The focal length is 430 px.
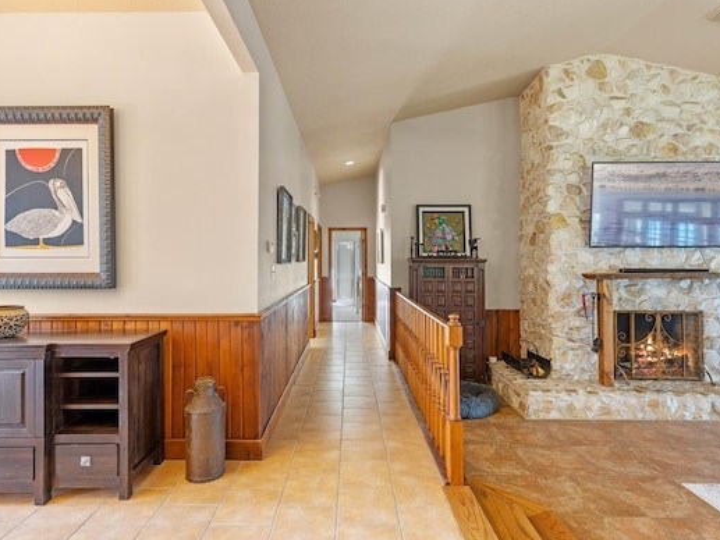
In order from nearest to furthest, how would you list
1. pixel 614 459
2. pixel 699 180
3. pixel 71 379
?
pixel 71 379 → pixel 614 459 → pixel 699 180

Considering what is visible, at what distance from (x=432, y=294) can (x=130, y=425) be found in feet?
11.7

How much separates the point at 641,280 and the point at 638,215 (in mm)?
665

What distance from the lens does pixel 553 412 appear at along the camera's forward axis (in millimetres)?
4075

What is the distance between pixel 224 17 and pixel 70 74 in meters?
1.22

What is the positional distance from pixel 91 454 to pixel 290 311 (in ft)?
7.54

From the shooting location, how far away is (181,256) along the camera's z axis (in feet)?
9.06

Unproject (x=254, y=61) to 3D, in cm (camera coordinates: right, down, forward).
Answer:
(-67, -130, 268)

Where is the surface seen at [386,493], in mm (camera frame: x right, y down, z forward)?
(143, 1237, 2389)

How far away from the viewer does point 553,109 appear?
4.48 metres

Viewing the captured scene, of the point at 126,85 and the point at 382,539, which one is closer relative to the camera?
the point at 382,539

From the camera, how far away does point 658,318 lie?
4.46 m

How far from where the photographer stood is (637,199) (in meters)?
4.37

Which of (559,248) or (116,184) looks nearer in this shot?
(116,184)

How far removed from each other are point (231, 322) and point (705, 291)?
15.2ft

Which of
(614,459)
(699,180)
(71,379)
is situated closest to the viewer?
(71,379)

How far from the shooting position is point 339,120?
17.0ft

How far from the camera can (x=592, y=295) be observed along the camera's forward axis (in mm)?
4433

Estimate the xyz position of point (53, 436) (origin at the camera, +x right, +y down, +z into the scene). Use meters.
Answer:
(-1.65, 0.89, 2.27)

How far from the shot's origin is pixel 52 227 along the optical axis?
2.70 metres

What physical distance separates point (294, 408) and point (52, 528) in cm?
199

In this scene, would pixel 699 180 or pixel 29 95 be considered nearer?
pixel 29 95
